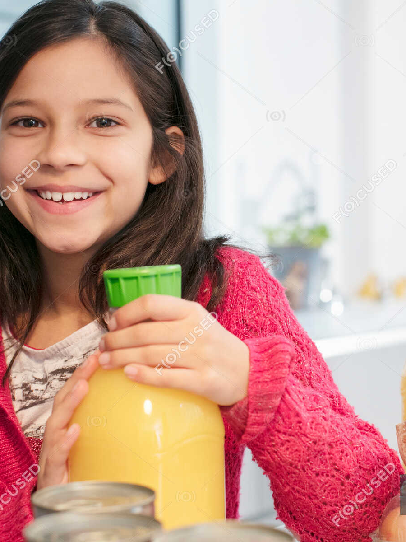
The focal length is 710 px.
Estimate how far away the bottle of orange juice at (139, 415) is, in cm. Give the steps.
Endpoints: (164, 264), (164, 528)
Physical size ≈ 18.5 cm
Size in the image = 528 - 264 = 264 px
Distance = focal length · physical size / size in the image = 710 · 18.5 / 264 = 49.8 cm
